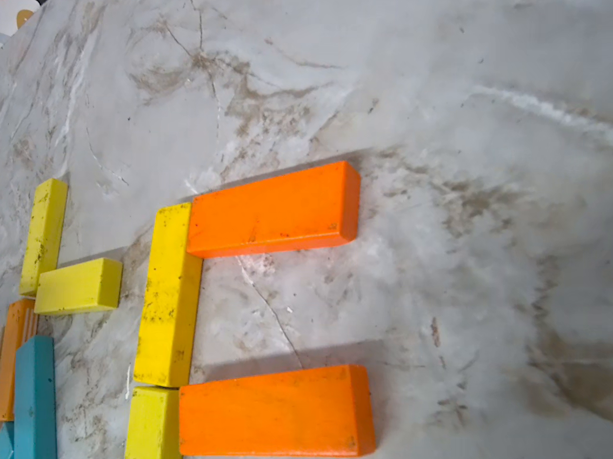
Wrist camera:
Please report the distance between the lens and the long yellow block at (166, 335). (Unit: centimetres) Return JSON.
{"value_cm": 19.9}
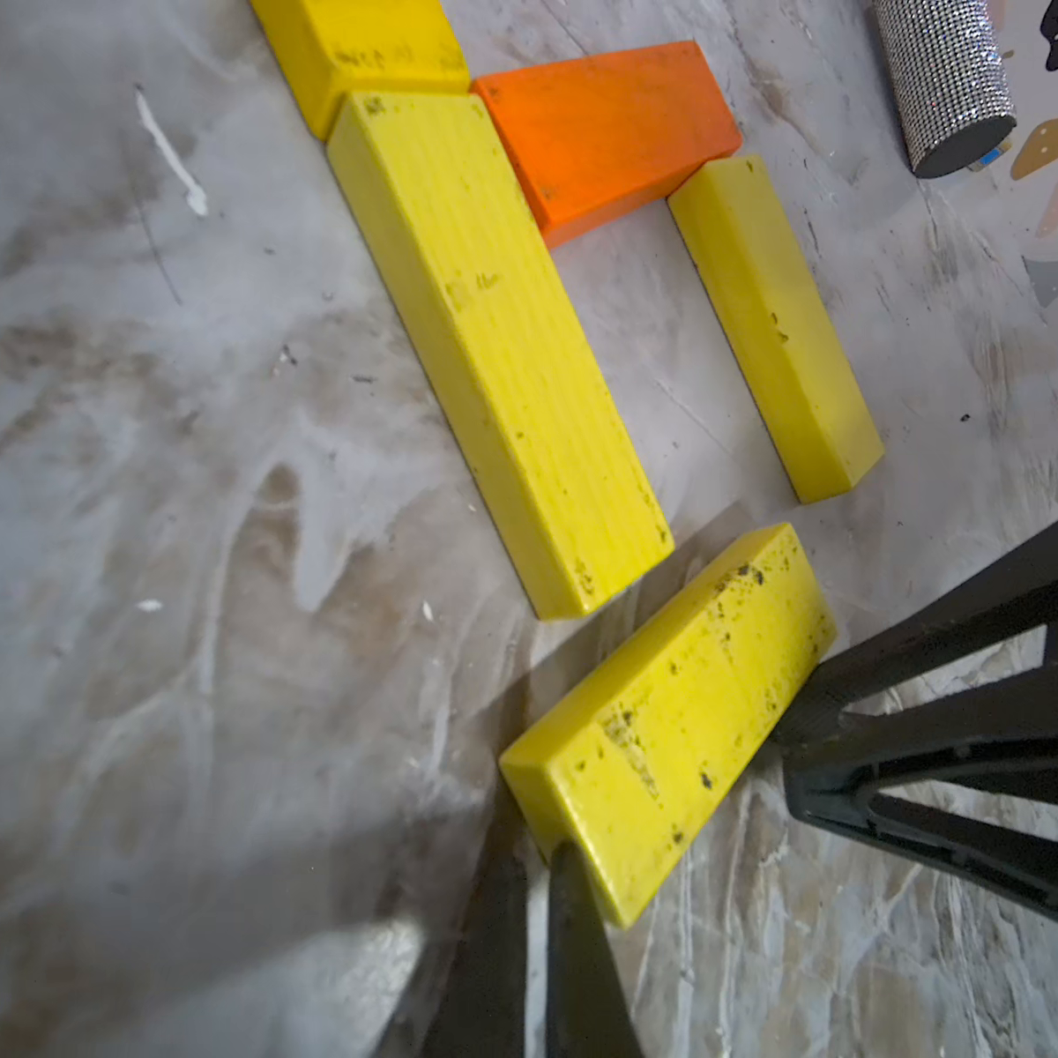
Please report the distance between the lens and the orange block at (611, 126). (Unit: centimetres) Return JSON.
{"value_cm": 13.0}
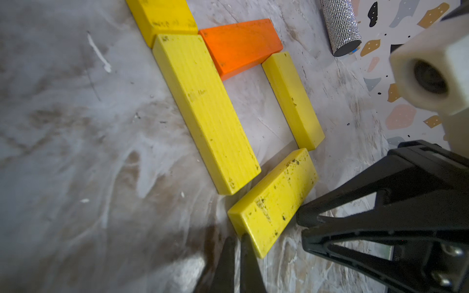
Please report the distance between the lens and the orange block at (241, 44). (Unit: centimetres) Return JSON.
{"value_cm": 12.0}
